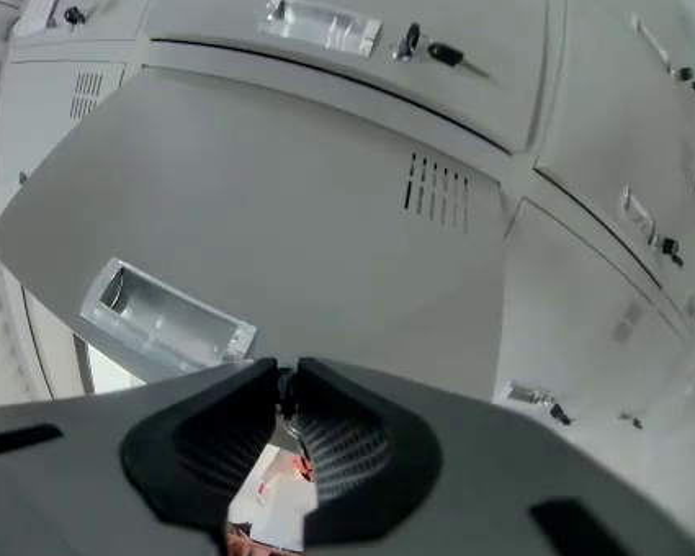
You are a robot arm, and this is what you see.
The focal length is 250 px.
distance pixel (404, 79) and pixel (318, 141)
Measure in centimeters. roughly 10.2cm
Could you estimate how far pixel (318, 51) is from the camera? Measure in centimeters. roughly 16.9cm
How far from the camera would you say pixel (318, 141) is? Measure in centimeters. roughly 17.9cm
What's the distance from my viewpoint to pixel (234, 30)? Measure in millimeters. roughly 153mm
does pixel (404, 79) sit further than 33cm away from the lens nope
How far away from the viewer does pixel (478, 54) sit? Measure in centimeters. roughly 17.5cm
